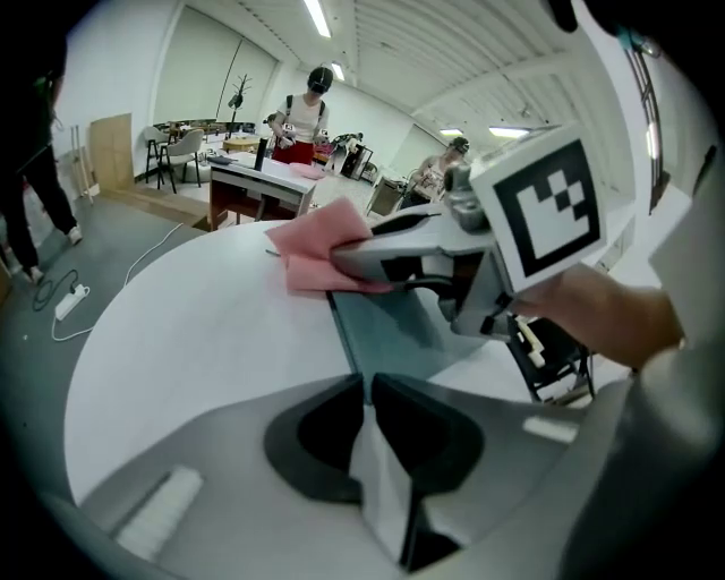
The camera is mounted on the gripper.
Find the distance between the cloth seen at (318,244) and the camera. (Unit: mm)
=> 148 millimeters
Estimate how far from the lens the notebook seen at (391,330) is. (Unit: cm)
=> 14.3 centimeters
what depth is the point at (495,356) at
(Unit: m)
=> 0.211 meters
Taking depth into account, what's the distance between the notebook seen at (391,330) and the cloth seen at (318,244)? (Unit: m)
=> 0.100 meters
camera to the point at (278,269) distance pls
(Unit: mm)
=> 153 millimeters
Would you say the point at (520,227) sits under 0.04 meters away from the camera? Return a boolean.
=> false
